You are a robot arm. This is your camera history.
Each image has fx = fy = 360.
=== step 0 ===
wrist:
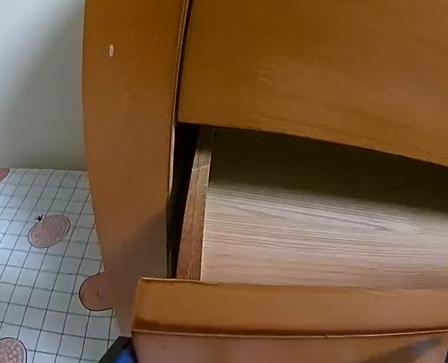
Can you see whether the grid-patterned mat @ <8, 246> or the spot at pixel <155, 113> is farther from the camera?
The grid-patterned mat @ <8, 246>.
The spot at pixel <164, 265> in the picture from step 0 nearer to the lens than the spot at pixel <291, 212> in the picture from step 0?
Yes.
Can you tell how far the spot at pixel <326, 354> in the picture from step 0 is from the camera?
Approximately 10.6 cm.
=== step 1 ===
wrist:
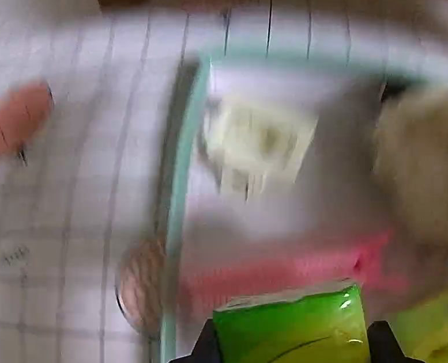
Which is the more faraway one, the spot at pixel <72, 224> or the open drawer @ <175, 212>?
The spot at pixel <72, 224>.
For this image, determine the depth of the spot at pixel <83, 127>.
Approximately 22.5 cm.
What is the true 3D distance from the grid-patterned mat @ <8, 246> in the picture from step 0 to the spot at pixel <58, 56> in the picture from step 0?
Approximately 30.1 cm.
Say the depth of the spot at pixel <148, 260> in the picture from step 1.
Approximately 18.8 cm.
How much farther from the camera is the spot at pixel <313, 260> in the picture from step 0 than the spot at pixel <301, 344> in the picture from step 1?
16.5 cm.
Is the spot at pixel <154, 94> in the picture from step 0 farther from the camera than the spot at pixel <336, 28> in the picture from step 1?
No.
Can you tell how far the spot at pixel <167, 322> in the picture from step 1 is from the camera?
Approximately 15.3 cm.
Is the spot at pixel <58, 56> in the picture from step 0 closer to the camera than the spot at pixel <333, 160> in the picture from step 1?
No.
